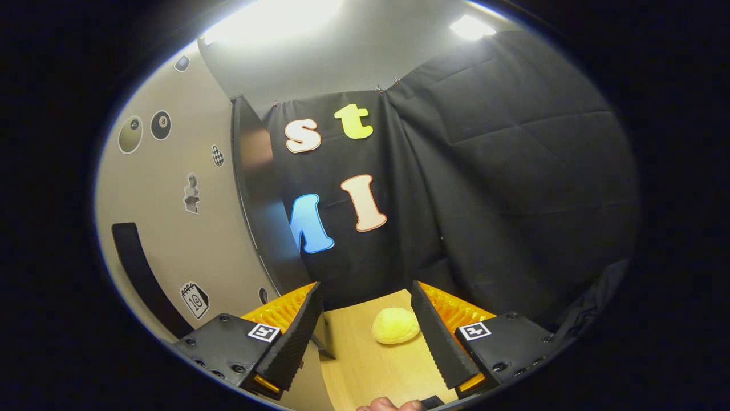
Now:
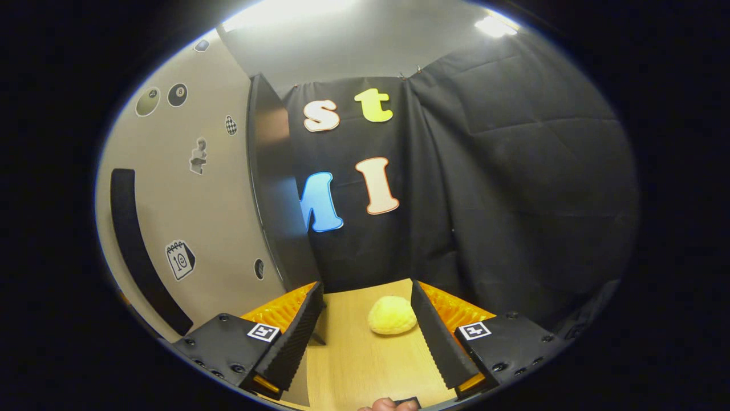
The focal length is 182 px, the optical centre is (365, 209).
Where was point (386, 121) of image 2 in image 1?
[367, 137]
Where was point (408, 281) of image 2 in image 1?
[405, 291]
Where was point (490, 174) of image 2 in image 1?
[473, 181]
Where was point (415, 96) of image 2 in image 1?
[393, 109]
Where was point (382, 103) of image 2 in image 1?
[362, 118]
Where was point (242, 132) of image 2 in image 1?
[228, 161]
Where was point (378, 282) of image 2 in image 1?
[376, 296]
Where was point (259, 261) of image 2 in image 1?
[262, 290]
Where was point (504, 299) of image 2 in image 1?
[502, 301]
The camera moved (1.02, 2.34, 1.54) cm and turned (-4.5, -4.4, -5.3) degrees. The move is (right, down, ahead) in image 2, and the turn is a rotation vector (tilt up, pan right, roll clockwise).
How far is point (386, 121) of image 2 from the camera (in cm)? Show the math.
In image 1: (367, 137)
Lens distortion: too large to triangulate
Depth ≈ 91.9 cm
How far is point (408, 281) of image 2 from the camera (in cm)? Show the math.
In image 1: (405, 291)
Lens distortion: too large to triangulate
Depth ≈ 80.8 cm
